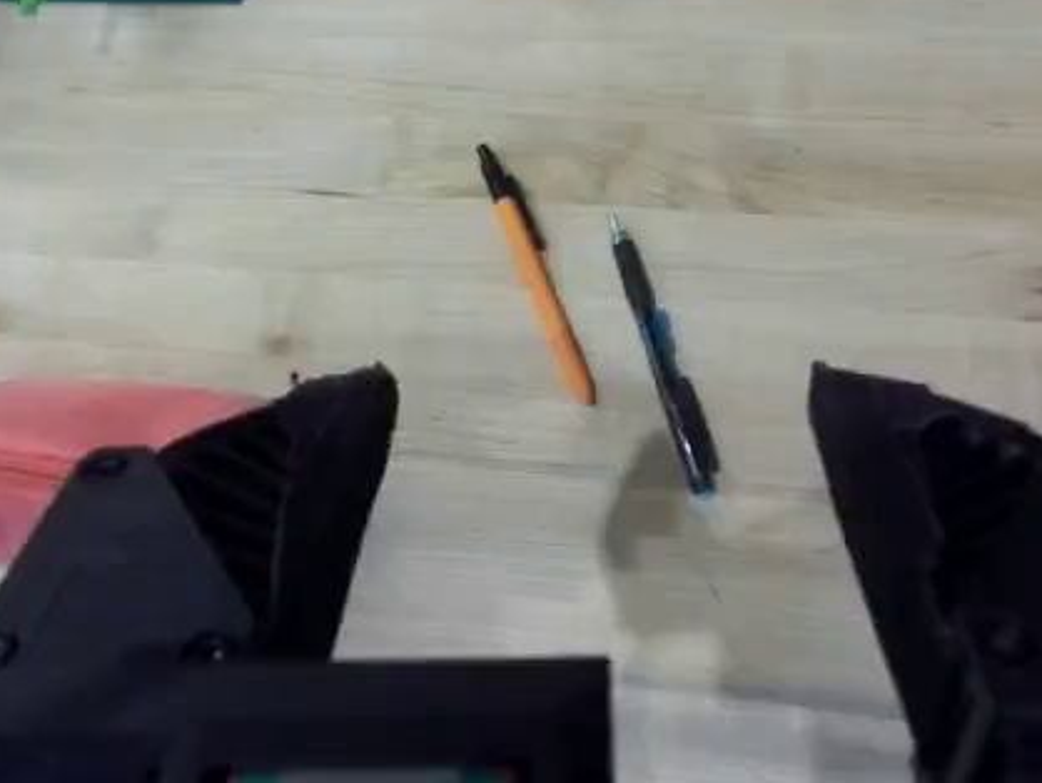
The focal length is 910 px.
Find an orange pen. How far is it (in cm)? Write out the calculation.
Position in the image: (534, 283)
Edges: (489, 147), (589, 405)
Size in the image = sqrt((589 - 489)^2 + (405 - 147)^2) = 277 px
Actual size: about 14.5 cm
Distance from the camera = focal length * actual size / size in the image = 910 * 14.5 / 277 = 47.6 cm
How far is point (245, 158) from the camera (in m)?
0.501
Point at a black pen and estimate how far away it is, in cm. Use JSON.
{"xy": [659, 360], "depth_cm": 43.6}
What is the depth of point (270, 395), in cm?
46.9
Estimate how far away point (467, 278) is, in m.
0.465
